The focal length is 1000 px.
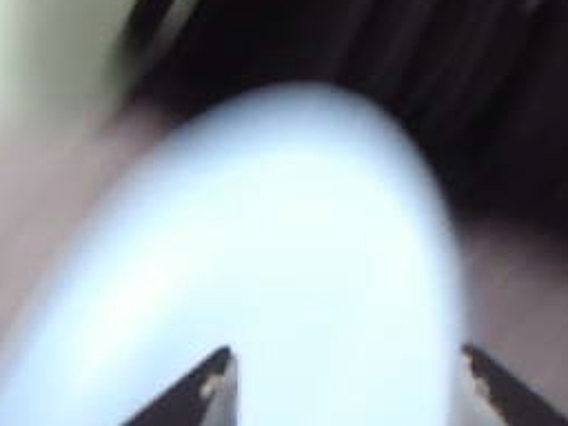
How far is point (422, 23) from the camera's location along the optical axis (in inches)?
13.39

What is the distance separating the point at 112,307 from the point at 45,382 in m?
0.043

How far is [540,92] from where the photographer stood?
37.7cm

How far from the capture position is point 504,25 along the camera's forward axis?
34.5 cm

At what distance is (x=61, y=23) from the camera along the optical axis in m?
0.363

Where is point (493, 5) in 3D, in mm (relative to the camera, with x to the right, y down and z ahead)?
(71, -71, 334)

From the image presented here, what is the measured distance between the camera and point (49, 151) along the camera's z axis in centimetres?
49.4

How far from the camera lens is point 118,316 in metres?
0.423

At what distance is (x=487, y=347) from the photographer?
371 millimetres

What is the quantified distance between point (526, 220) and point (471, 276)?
42mm

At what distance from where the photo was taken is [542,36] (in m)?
0.387

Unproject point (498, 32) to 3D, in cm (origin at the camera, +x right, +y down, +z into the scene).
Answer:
(7.4, -6.3, 33.9)

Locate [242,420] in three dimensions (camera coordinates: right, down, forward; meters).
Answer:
(-0.015, 0.075, 0.368)

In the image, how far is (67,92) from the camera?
0.393 m
